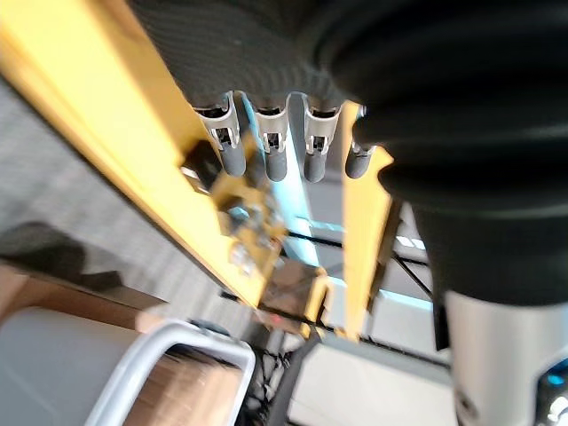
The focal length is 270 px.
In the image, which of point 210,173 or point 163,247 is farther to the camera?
point 163,247

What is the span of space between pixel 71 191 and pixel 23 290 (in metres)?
0.264

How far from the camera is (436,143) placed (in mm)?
50

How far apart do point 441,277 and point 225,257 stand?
892 mm

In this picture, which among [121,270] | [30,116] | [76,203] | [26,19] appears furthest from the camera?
[121,270]

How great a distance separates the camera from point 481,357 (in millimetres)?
61

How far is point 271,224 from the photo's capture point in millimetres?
1143

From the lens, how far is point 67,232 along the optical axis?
0.611 meters

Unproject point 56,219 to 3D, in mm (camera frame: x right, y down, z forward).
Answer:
(-523, -2, 584)

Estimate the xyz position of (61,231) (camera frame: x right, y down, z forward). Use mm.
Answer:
(-524, 24, 599)

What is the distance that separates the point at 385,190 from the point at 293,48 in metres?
0.041

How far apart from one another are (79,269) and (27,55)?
487mm

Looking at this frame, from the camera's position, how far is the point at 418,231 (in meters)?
0.066

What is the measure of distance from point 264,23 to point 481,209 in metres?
0.059

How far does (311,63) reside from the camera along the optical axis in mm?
65

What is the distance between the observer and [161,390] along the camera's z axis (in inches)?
12.68

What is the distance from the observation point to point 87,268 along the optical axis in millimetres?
670

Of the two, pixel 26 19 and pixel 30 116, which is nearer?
pixel 26 19

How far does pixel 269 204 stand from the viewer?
1085 mm

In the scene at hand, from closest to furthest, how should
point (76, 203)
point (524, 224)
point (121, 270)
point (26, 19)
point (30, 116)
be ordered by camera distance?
point (524, 224) → point (26, 19) → point (30, 116) → point (76, 203) → point (121, 270)

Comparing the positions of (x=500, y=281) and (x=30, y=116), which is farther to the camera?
(x=30, y=116)

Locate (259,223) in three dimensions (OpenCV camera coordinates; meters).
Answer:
(-0.134, 0.009, 1.046)
